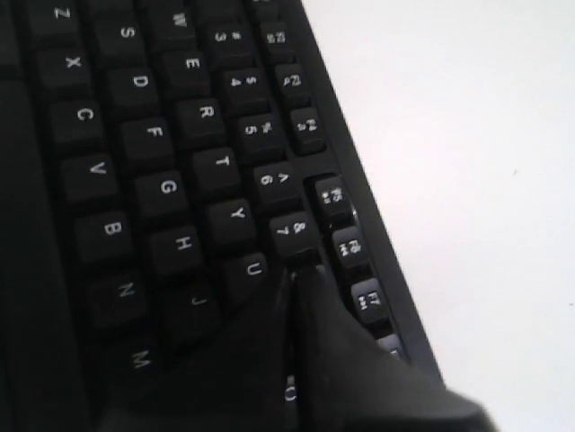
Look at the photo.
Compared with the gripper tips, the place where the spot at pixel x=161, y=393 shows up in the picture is lower.
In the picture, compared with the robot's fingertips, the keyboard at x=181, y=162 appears higher.
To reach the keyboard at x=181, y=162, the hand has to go left.
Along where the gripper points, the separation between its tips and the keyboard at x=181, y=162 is 0.043 metres.
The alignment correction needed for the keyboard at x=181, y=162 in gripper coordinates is 0.036 metres to the left and 0.033 metres up.
